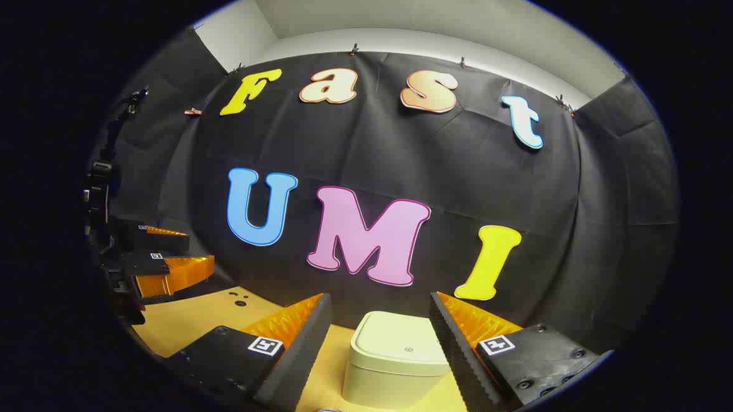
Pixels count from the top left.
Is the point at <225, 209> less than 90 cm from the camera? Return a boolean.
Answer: True
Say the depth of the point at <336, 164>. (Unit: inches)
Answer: 23.8 in.
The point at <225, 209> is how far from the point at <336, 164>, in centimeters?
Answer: 48.6 cm.
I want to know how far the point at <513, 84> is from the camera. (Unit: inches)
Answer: 20.5 in.
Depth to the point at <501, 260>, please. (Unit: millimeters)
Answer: 504 mm.
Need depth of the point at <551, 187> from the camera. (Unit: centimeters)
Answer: 47.3 cm.
